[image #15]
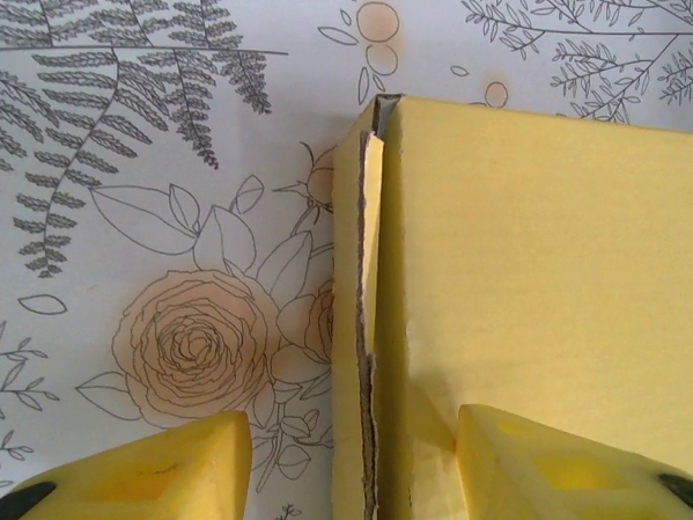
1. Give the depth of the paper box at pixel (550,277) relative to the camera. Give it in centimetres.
10.3 cm
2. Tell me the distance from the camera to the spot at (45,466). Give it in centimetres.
10.2 cm
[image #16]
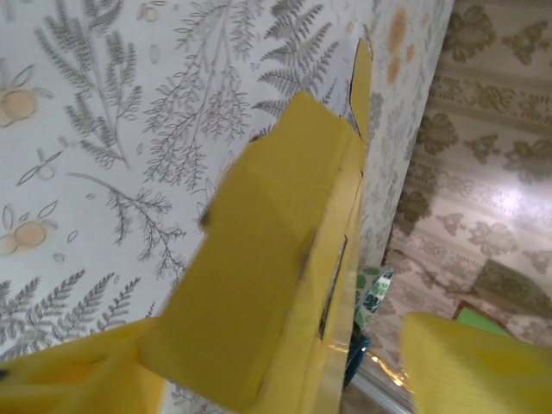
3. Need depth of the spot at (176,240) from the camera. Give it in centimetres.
22.2 cm
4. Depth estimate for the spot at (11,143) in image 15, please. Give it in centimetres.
9.7 cm
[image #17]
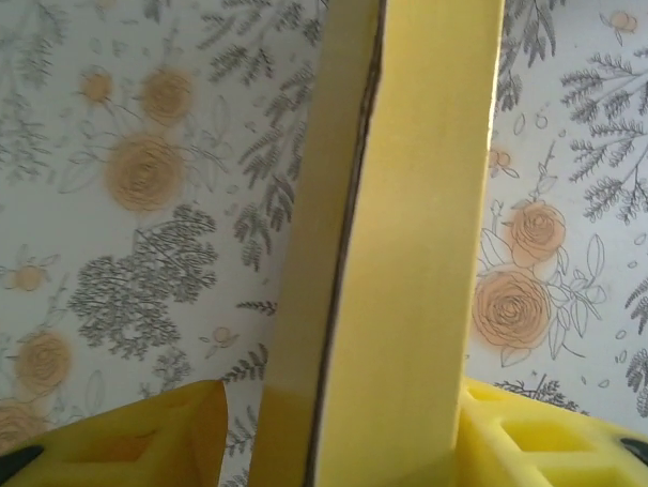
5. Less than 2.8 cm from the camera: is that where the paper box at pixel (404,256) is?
nope
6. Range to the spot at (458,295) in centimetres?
6.8 cm
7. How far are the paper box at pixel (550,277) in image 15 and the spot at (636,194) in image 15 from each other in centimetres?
3.4 cm
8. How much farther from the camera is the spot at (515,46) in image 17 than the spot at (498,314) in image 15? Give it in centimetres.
11.6 cm
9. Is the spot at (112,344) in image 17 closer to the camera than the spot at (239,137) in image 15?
nope
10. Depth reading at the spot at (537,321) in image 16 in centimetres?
55.3 cm
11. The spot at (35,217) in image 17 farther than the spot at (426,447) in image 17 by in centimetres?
14.5 cm
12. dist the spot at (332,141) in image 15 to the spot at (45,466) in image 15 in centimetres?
10.5 cm
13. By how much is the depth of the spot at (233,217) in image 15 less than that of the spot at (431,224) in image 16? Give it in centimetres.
48.8 cm
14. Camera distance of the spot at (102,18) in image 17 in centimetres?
22.1 cm
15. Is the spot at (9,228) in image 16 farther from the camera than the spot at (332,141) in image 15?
yep
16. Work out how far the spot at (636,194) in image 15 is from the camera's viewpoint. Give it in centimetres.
11.3 cm
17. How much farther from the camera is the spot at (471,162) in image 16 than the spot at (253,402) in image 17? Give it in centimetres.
31.2 cm
